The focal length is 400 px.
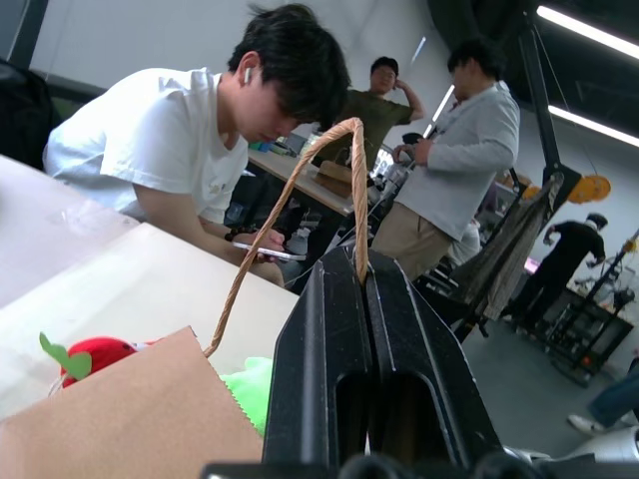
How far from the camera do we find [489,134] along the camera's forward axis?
4.654 ft

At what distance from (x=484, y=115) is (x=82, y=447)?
1.569 meters

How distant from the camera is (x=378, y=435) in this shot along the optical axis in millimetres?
66

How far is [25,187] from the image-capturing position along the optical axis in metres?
0.561

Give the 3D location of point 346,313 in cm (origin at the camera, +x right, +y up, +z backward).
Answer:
(0.5, -1.2, -6.7)

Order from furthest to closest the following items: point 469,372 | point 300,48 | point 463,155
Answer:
point 463,155, point 300,48, point 469,372

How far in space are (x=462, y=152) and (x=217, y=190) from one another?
889mm

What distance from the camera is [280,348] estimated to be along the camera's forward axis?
65mm

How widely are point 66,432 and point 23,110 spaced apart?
839 millimetres

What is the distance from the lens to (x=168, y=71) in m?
0.770

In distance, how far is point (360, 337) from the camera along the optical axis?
6.4 centimetres

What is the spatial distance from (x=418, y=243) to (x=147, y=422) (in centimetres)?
146.9

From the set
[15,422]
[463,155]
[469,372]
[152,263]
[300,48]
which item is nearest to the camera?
[469,372]

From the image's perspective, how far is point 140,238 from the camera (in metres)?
0.584

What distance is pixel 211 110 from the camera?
79.2cm

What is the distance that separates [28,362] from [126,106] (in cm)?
52.2

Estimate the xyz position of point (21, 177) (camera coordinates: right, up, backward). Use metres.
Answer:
(-0.452, 0.099, -0.589)

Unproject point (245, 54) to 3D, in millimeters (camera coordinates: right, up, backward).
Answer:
(-144, 361, -750)

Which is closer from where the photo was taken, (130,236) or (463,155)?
(130,236)

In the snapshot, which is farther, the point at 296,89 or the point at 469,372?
the point at 296,89

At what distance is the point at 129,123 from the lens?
683 millimetres

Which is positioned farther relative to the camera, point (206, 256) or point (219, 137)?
point (219, 137)

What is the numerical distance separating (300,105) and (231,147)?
0.857 ft
